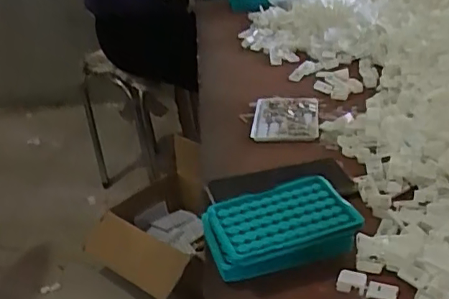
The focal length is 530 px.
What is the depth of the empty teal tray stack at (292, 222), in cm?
53.7
